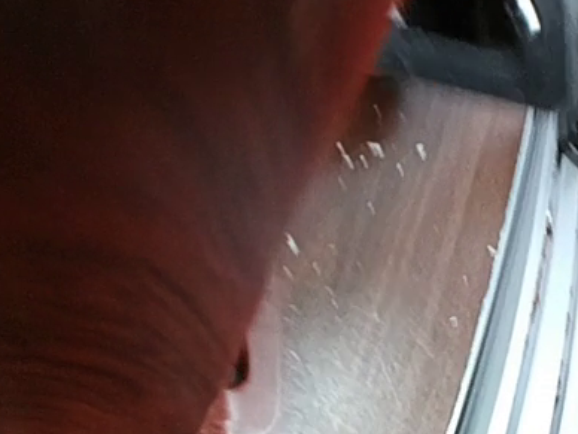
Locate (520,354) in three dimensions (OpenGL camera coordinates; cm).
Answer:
(11.4, -6.9, -22.4)

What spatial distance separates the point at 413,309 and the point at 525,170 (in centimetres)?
16.3

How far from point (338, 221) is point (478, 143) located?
138 millimetres

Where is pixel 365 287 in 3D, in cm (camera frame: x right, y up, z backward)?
(3.2, -2.9, -20.6)

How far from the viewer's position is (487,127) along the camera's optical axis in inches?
12.45

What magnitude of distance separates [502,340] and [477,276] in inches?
1.39

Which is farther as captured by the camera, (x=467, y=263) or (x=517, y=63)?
(x=467, y=263)

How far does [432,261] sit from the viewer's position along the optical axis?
0.755ft

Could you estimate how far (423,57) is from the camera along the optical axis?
9.6cm

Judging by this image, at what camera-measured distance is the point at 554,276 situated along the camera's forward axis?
26.7 cm

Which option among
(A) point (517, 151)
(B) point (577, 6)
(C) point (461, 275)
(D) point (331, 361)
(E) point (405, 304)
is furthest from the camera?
(A) point (517, 151)

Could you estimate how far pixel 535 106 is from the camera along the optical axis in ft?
0.31

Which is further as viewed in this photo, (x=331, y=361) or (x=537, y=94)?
(x=331, y=361)

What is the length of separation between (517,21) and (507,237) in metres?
0.20

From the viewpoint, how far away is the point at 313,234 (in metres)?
0.21

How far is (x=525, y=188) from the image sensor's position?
0.985 feet

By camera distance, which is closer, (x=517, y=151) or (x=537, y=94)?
(x=537, y=94)

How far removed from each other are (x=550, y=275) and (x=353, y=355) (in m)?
0.15

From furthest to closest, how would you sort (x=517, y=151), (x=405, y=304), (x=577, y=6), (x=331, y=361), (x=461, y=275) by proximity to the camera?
(x=517, y=151) → (x=461, y=275) → (x=405, y=304) → (x=331, y=361) → (x=577, y=6)

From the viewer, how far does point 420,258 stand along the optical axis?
0.23 m

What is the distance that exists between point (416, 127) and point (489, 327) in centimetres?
12.0

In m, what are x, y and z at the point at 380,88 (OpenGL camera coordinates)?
(0.052, 0.074, -0.280)

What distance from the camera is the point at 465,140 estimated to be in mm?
295
